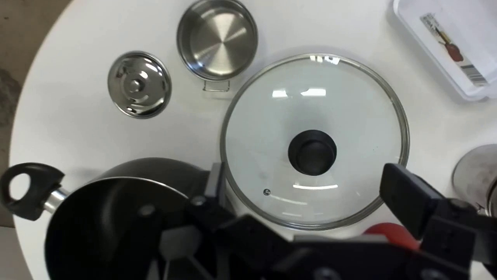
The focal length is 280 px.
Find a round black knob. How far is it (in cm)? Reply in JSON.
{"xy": [313, 146], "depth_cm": 36.6}
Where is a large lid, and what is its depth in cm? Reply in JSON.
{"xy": [316, 128], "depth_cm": 39.6}
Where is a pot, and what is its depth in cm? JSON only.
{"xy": [142, 178], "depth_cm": 32.4}
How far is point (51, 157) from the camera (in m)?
0.461
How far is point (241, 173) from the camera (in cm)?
42.6
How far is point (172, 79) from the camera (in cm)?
40.7
